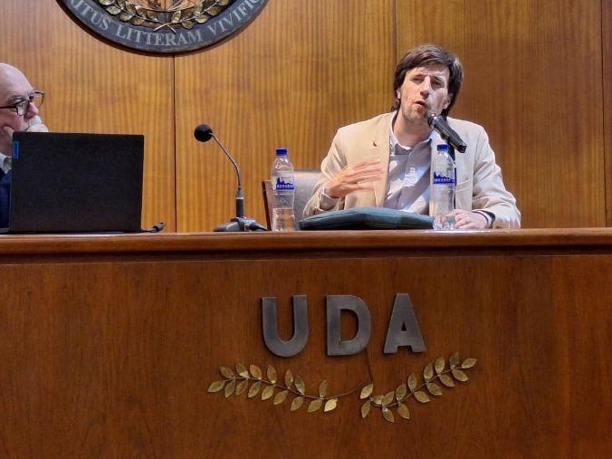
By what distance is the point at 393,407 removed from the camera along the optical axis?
2.58 m

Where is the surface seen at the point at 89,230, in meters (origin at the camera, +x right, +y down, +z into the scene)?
(-0.52, 0.00, 2.59)

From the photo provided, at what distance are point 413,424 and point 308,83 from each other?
2266 mm

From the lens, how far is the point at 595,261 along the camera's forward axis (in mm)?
2717

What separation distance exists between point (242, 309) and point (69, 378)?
1.37 feet

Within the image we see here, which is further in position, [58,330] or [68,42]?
[68,42]

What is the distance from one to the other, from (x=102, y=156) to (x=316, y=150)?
2.11 m

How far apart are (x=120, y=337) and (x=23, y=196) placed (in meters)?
0.41

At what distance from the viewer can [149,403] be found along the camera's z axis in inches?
95.1

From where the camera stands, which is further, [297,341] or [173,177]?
[173,177]

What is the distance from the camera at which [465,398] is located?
2615mm

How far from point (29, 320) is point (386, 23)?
2.71 m

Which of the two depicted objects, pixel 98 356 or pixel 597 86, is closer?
pixel 98 356

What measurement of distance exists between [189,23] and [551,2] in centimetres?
164

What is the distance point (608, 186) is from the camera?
4922mm

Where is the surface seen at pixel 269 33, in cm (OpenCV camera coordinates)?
(-15, -83, 453)

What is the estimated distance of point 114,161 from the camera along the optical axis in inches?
101

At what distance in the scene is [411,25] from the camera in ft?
15.4

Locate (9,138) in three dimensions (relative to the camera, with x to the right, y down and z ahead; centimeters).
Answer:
(-97, -30, 349)

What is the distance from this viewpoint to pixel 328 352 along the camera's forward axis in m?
2.54

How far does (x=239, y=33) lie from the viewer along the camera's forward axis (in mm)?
4493
